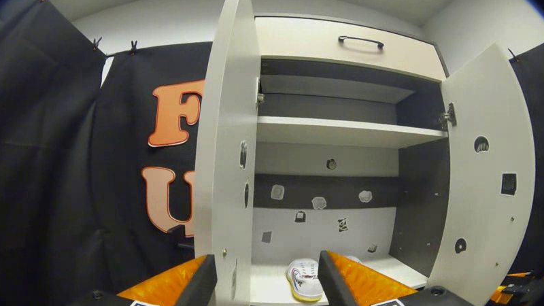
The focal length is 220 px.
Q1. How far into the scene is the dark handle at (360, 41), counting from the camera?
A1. About 0.473 meters from the camera.

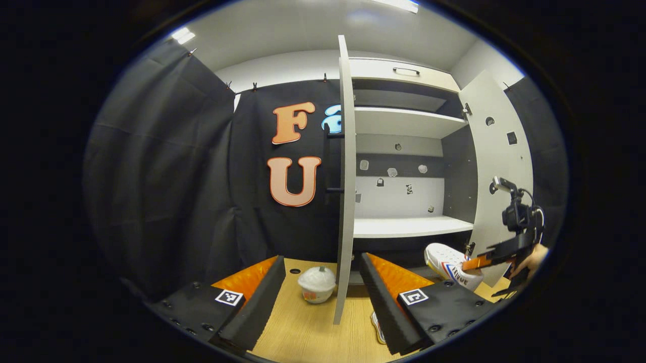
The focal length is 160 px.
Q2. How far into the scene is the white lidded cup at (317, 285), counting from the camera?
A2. About 0.413 meters from the camera.

